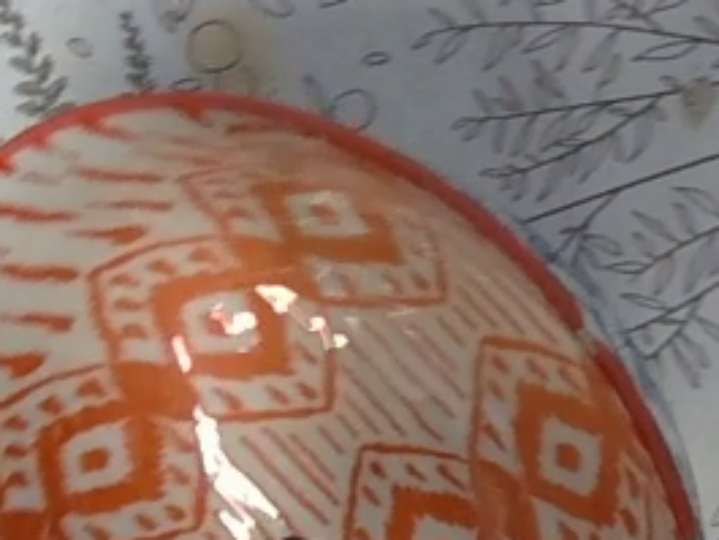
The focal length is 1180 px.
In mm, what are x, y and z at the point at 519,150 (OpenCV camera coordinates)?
(24, -17, 176)

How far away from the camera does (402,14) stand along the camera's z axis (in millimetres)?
179

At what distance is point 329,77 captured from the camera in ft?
0.607

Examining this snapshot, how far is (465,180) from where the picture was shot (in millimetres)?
180

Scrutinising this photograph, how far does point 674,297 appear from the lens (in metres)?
0.172

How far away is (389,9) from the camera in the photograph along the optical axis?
0.589 feet

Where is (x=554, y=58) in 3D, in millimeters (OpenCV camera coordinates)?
(28, -30, 172)

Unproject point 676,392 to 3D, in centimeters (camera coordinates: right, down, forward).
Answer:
(4.9, 1.8, 17.5)

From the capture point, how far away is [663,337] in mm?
174

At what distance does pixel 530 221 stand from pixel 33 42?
0.086 m

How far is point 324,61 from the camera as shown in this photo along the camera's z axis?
18.5 centimetres

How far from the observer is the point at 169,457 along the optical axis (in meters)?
0.160

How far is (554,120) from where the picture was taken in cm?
17.3
